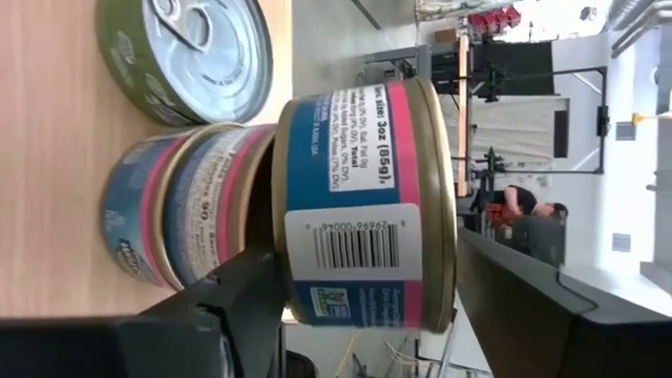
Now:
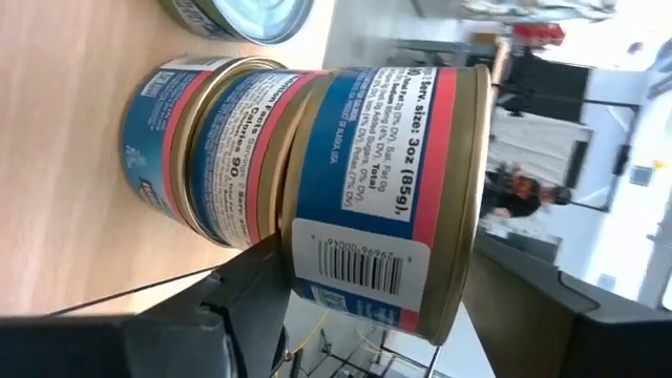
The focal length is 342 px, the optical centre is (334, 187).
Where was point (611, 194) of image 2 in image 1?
[602, 155]
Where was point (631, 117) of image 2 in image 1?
[600, 78]
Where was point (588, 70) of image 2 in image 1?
[550, 44]
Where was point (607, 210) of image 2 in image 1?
[602, 171]
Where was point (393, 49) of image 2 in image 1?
[360, 65]
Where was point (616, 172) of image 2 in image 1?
[601, 133]
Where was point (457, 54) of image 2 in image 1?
[421, 56]
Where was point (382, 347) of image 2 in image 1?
[417, 356]
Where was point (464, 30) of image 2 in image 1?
[424, 32]
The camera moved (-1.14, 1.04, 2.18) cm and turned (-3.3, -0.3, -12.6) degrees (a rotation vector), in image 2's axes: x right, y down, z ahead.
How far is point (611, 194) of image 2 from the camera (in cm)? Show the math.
Same point in image 1: (602, 155)
Lens distortion: small
Without the rotation = (602, 155) rotated by (3.3, 0.3, 12.6) degrees = (608, 195)
Disparity in x = 608 - 611 = -3 px, too small to triangulate
Estimated depth ≈ 278.3 cm
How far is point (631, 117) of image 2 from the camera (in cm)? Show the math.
Same point in image 1: (600, 78)
Lens distortion: small
Without the rotation = (600, 78) rotated by (3.3, 0.3, 12.6) degrees = (627, 118)
Disparity in x = 627 - 631 = -4 px, too small to triangulate
Estimated depth ≈ 269.7 cm
